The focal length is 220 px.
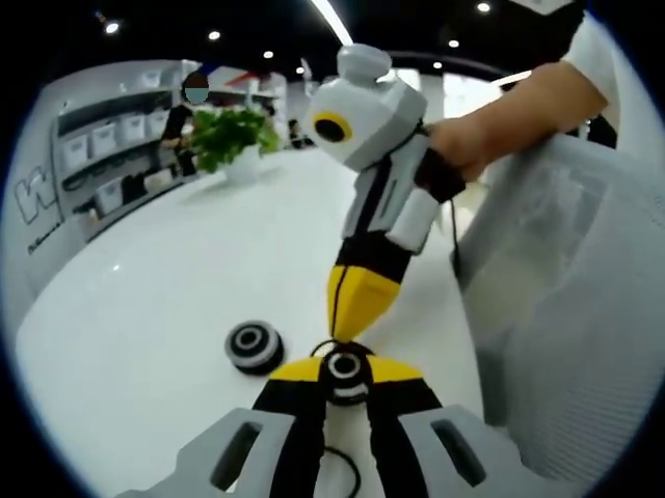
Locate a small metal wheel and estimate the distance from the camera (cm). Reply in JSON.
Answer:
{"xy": [345, 374], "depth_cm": 11.4}

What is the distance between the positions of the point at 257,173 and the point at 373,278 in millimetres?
779

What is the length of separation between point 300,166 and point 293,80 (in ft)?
15.548

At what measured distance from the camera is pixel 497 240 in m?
0.200

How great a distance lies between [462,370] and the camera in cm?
12.6

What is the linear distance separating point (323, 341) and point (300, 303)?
55mm

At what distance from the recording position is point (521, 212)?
6.69 inches

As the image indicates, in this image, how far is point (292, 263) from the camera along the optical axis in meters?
0.257

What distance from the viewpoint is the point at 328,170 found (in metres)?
0.733

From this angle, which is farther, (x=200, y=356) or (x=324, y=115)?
(x=200, y=356)

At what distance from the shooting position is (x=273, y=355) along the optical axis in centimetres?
13.7

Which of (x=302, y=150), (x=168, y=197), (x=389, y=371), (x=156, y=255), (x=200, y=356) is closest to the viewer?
(x=389, y=371)

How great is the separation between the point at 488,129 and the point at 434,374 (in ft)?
0.660

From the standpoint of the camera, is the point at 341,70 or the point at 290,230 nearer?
the point at 341,70

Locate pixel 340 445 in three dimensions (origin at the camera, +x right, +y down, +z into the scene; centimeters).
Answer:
(0.0, 11.1, 9.3)

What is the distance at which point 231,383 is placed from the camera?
127 mm

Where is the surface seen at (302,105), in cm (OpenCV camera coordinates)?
(-82.7, -336.0, 407.0)

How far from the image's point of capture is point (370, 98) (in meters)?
0.106
